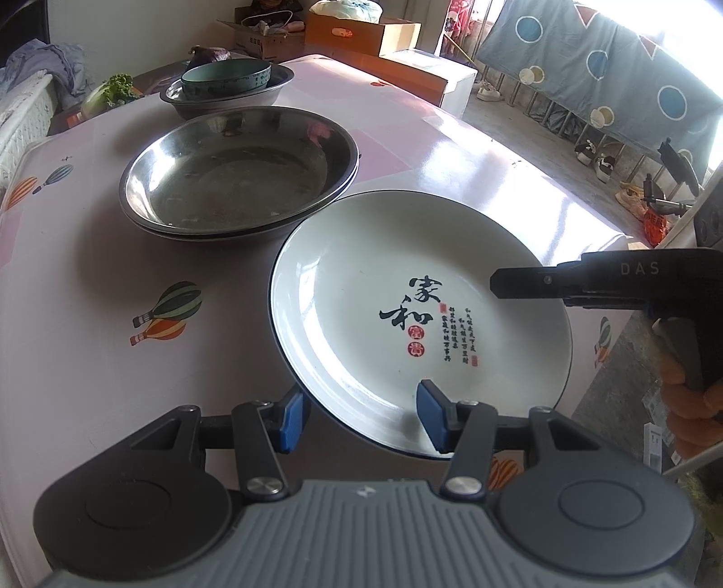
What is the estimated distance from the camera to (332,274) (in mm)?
192

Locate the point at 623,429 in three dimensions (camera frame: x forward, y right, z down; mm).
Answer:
(701, 739, 345)

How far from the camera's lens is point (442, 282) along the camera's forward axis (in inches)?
8.27

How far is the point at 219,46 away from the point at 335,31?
1.001 meters

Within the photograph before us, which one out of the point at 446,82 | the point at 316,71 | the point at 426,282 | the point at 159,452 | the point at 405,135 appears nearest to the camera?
the point at 159,452

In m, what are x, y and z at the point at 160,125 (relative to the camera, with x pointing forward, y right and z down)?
(0.323, -0.257, -0.230)

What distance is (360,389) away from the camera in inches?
6.39

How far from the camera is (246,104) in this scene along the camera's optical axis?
0.299m

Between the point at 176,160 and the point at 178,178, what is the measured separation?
23mm

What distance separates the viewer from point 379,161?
317 millimetres

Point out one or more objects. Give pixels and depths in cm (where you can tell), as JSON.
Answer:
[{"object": "green bowl", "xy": [226, 79]}, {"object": "table", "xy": [90, 294], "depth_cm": 18.4}, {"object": "white plate", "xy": [420, 316], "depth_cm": 19.5}, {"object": "steel bowl", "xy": [212, 101], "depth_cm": 28.0}]

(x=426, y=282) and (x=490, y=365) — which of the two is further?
(x=426, y=282)

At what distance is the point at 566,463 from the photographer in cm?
6.0

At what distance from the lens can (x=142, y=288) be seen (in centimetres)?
19.5

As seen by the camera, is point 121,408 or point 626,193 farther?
point 626,193

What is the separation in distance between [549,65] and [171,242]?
252.2cm

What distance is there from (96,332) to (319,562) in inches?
8.43

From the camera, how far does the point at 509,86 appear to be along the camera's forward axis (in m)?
1.950
